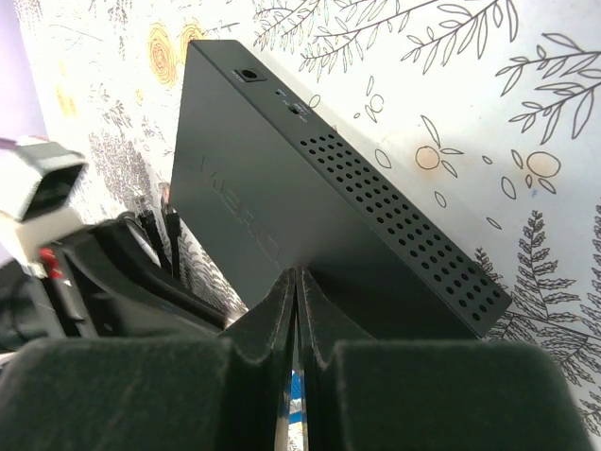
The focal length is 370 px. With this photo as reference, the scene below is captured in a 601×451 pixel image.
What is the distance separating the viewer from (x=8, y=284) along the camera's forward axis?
25.5 cm

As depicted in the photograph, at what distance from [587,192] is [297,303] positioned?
0.082 meters

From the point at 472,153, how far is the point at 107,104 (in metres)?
0.313

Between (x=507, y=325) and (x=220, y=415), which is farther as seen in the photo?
(x=507, y=325)

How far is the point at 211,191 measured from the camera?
0.183 metres

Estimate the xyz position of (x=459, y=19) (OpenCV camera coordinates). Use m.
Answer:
(0.044, -0.057, 0.102)

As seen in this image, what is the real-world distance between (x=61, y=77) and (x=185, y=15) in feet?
0.935

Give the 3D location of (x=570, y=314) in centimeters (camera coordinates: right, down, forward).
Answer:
(7.8, 2.6, 10.6)

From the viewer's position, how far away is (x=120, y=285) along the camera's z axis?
233mm

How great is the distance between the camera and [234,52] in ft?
0.526

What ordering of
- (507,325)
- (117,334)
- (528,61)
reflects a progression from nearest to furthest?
(528,61) < (507,325) < (117,334)

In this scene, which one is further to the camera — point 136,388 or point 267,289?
point 267,289

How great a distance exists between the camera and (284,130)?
13.4 cm

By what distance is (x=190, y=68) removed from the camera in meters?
0.160

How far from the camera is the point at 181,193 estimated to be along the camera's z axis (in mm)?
207

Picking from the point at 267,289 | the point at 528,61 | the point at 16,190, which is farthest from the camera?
the point at 16,190

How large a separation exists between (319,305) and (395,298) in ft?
0.098

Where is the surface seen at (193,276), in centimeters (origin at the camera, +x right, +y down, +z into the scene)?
(-8.7, 4.2, 30.2)

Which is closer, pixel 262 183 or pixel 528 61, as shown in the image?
pixel 528 61

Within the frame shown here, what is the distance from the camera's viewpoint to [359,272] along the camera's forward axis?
0.126m

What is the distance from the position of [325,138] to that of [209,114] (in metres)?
0.056

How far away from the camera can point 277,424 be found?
0.063m

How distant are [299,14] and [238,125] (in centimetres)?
4.8
